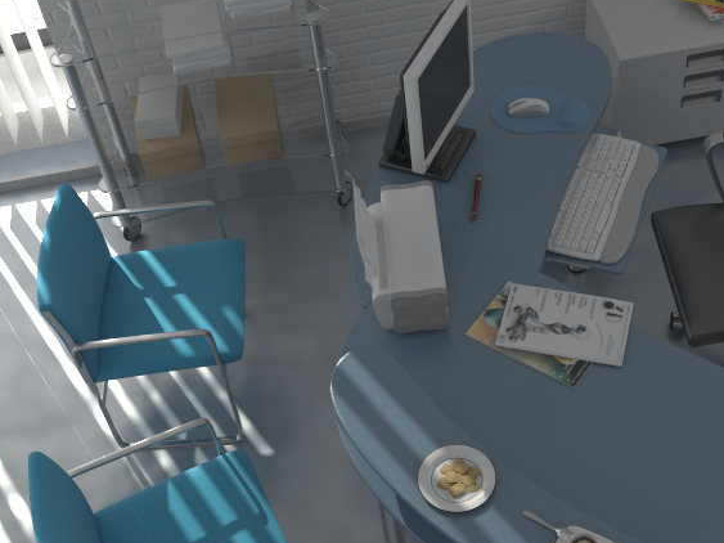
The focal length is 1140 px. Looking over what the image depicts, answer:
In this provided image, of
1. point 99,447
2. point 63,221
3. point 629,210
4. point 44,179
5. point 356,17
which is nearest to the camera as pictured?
point 629,210

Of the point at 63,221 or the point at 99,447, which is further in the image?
the point at 99,447

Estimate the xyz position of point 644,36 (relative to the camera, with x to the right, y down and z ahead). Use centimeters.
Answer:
(97, -80, 392)

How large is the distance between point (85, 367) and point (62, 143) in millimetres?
1622

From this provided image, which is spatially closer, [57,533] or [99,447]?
[57,533]

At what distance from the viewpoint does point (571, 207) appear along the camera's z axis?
10.2 ft

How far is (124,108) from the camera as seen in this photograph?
4294 millimetres

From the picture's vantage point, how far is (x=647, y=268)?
12.7 ft

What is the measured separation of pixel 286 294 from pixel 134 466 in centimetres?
81

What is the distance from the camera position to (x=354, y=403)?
252cm

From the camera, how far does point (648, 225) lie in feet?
13.1

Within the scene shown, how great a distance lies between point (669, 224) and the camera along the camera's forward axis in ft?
11.1

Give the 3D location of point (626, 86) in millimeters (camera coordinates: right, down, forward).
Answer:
(914, -637, 3955)

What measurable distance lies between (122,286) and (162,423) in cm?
47

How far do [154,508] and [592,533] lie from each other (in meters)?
1.23

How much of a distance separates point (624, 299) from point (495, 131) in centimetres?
86

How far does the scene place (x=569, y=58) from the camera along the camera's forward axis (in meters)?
3.45

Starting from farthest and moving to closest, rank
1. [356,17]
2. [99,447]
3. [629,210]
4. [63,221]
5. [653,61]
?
[356,17]
[653,61]
[99,447]
[63,221]
[629,210]

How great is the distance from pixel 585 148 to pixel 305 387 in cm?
117

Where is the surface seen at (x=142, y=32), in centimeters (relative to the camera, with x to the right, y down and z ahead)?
(-70, -76, 363)

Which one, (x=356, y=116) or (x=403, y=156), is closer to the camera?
(x=403, y=156)

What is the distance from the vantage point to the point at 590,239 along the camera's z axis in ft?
9.91

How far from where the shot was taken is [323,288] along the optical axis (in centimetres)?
396
